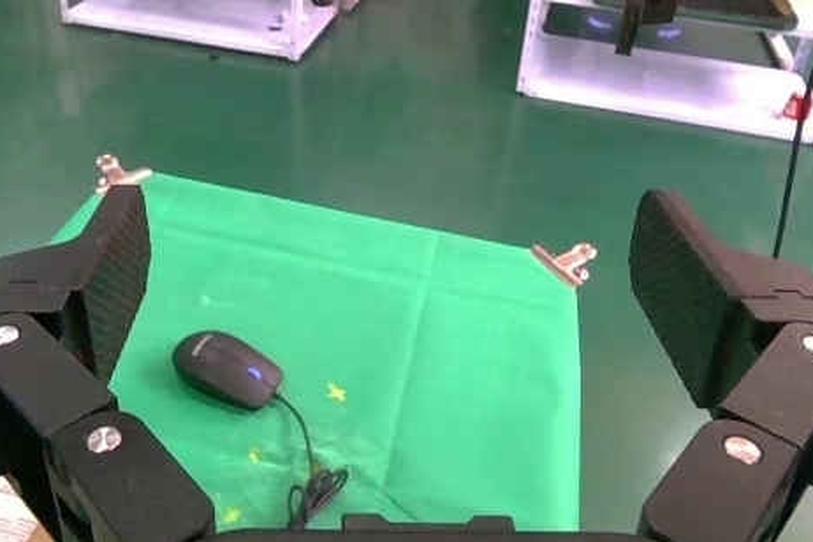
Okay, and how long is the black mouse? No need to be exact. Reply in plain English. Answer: The estimated length of the black mouse is 10cm.
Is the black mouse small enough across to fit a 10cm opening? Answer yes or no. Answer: Yes
